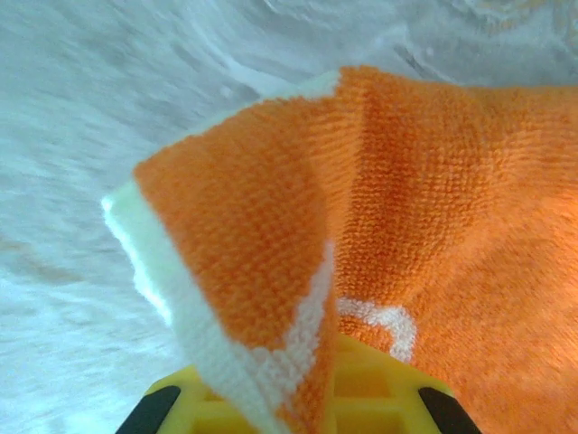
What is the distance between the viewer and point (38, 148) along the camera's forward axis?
0.10m

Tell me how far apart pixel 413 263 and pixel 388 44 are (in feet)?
0.19

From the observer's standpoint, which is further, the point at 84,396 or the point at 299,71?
the point at 84,396

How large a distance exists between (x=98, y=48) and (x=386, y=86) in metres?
0.07

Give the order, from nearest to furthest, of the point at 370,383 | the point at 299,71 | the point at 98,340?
1. the point at 370,383
2. the point at 299,71
3. the point at 98,340

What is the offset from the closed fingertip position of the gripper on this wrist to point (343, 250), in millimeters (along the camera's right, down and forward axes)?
(12, -26, 4)

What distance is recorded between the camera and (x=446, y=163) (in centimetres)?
8.5

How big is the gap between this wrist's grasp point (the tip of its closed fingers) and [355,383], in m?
0.03

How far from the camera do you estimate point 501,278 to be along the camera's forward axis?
107 mm

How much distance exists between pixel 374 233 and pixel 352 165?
0.02 m

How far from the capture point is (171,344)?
11.7cm

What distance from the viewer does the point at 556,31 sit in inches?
3.46

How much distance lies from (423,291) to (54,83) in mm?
116

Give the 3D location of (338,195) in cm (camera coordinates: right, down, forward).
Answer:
(1.1, -0.5, 8.5)

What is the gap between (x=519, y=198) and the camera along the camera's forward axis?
94 millimetres

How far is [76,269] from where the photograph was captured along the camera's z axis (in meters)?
0.11

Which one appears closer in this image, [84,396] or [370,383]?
[370,383]

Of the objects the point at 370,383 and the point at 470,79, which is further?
the point at 470,79

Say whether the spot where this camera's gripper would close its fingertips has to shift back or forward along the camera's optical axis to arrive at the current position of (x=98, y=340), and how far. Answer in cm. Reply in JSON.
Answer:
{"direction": "forward", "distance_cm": 2.3}

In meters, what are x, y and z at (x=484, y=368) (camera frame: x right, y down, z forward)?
(0.064, 0.050, 0.117)

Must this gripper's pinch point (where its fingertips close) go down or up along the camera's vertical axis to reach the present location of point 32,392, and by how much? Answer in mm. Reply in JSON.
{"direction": "down", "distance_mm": 26}

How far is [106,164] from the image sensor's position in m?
0.10

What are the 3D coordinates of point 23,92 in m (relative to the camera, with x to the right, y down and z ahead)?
(-0.071, -0.033, 0.092)

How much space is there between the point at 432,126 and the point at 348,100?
22 mm

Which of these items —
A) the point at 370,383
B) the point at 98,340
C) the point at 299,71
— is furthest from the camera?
the point at 98,340

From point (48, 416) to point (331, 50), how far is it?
0.506ft

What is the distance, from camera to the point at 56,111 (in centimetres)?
9.3
